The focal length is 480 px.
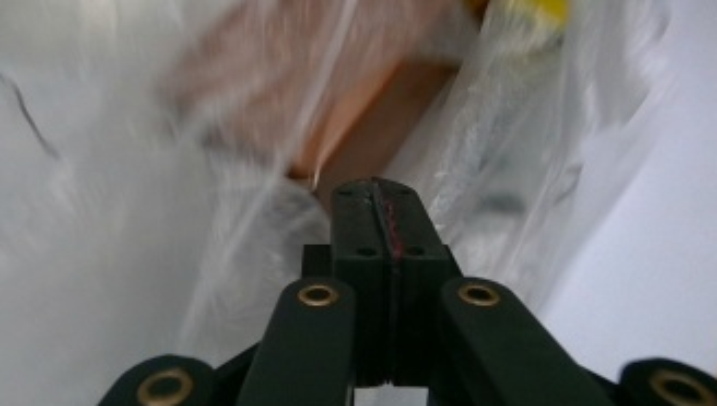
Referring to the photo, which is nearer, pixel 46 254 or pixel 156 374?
pixel 156 374

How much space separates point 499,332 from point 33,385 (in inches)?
5.77

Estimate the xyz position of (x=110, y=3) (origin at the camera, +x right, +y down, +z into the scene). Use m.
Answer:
(-0.104, -0.084, 0.188)

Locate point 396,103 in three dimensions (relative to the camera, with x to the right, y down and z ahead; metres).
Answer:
(0.015, -0.039, 0.186)

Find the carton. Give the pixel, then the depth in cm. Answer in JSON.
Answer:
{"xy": [298, 51], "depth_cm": 17.8}

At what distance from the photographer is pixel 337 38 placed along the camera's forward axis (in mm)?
182

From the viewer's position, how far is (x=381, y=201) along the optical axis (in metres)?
0.115

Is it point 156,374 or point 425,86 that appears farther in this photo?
point 425,86

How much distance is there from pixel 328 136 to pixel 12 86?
12.3 cm

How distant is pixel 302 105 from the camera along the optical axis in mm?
168

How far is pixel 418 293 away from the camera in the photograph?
0.084m

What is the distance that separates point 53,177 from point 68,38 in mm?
62

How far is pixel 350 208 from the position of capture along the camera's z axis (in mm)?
108

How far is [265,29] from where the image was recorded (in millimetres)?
181

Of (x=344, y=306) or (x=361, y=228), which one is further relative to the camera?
(x=361, y=228)

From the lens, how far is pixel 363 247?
0.086 meters

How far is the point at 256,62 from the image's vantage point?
0.174 metres

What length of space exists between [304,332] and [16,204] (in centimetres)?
13.9
